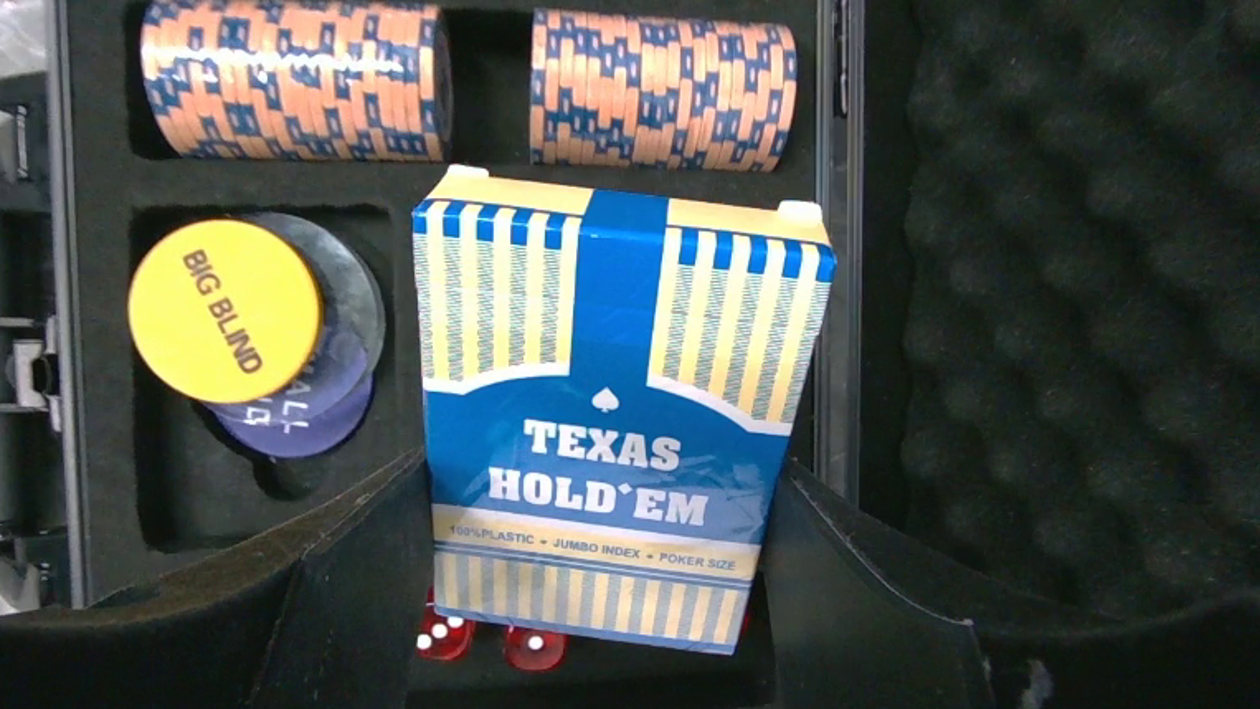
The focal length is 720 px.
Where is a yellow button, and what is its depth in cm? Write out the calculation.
Position in the image: (225, 296)
Endpoints: (129, 311), (321, 311)
Size in pixels = 321 - 129 = 192 px
Actual size ≈ 4.8 cm
Depth = focal length * actual size / size in pixels = 720 * 4.8 / 192 = 18.0 cm
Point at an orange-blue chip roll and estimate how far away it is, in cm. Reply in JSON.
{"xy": [284, 78], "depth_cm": 17.1}
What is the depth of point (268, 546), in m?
0.095
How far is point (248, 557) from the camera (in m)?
0.091
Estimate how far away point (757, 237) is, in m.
0.106
